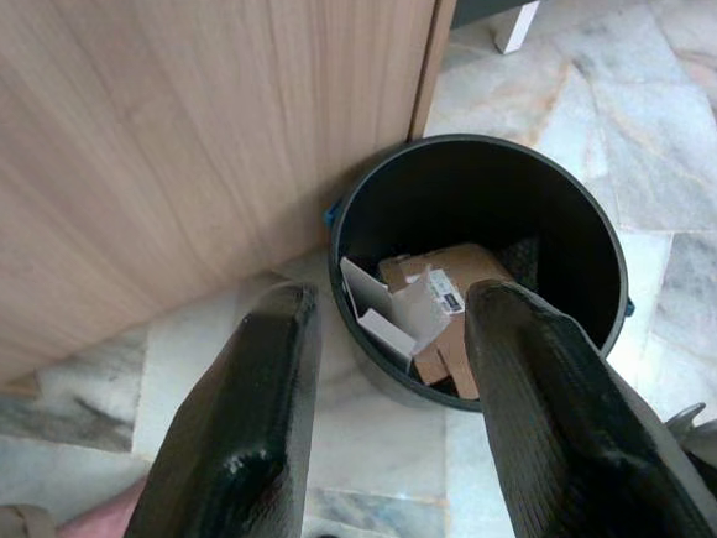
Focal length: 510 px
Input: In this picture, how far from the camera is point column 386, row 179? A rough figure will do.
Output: 545 mm
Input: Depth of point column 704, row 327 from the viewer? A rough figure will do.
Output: 776 mm
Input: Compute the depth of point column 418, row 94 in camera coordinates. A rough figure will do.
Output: 485 mm
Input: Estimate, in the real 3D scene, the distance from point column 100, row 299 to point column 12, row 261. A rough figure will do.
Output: 127 mm
